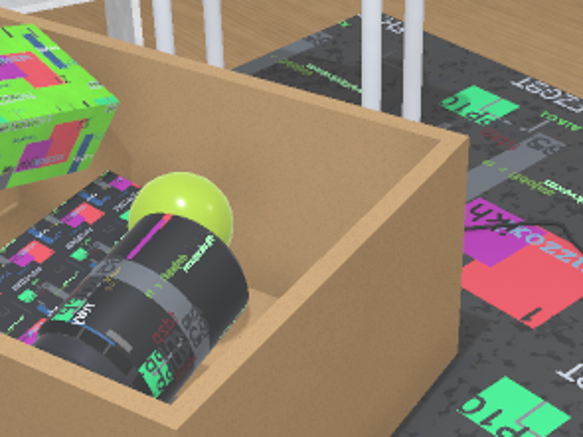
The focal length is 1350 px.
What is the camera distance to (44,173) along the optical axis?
91.8 cm

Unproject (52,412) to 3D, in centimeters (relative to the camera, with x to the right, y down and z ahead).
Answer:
(-11.8, 9.5, 65.9)

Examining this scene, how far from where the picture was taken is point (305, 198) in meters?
0.901

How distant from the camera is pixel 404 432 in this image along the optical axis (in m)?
0.852

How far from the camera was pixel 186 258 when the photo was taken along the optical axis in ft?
2.543

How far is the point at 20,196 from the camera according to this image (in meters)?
1.071

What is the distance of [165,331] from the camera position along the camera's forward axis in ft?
2.464

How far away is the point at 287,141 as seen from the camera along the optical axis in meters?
0.884

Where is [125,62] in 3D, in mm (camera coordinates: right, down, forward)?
(-115, -108, 930)

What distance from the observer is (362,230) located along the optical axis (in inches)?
29.06

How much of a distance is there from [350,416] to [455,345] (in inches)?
5.77

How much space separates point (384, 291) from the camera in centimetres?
77.3

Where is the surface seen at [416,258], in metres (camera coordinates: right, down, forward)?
(0.074, 0.023, 0.800)
